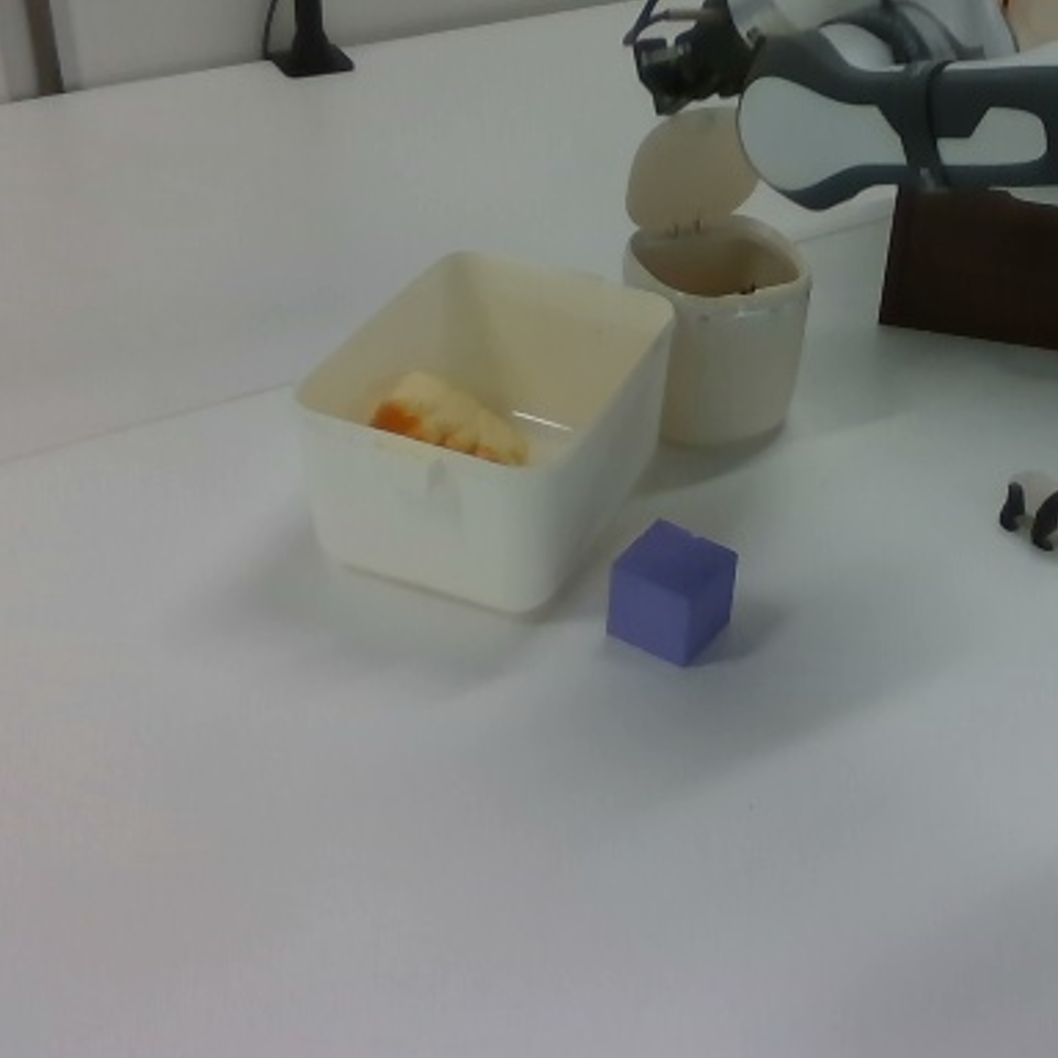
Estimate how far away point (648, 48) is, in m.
1.138
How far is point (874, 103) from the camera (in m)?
0.882
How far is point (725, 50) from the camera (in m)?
1.095
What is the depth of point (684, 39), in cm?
113.1
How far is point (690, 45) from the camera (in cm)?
112.3
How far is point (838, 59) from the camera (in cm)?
91.4
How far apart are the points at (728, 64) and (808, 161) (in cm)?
20.6
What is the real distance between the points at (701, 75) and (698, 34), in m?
0.045
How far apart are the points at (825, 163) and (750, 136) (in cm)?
5.1
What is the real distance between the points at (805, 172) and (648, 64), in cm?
24.9
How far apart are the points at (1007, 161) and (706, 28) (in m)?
0.331
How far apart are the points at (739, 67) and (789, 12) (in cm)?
8.7
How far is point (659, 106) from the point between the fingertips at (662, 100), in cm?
1.1
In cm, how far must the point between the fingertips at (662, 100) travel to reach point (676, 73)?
5.3
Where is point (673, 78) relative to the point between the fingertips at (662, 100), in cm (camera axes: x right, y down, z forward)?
1.1, -0.6, -5.4
